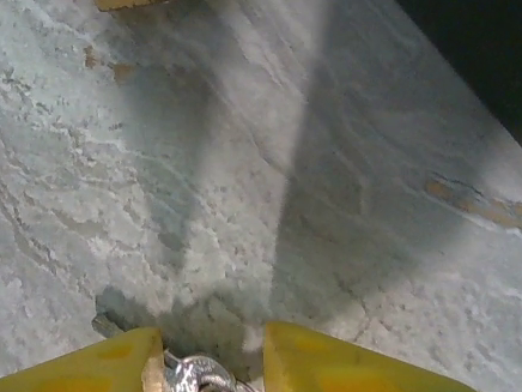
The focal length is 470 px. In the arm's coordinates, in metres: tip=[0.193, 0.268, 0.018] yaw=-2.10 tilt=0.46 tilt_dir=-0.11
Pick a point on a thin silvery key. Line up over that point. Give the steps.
Thin silvery key: pixel (188, 381)
Where the gripper would land: (220, 333)
Error right in the image ≈ -0.007 m
Error up in the image ≈ -0.011 m
Image right, in the arm's axes = (cos(yaw), sin(yaw)) = (cos(-2.10), sin(-2.10)) = (-0.505, -0.863)
Image up, in the arm's axes = (-sin(yaw), cos(yaw)) = (0.863, -0.505)
Move = error right × image right + error up × image up = -0.007 × (-0.505, -0.863) + (-0.011) × (0.863, -0.505) = (-0.006, 0.012) m
Goal = tip + move = (0.193, 0.268) + (-0.006, 0.012) = (0.187, 0.280) m
Distance to move = √((-0.006)² + 0.012²) = 0.013 m
Lined up before the move (within 0.02 m)? 0.013 < 0.02, so yes
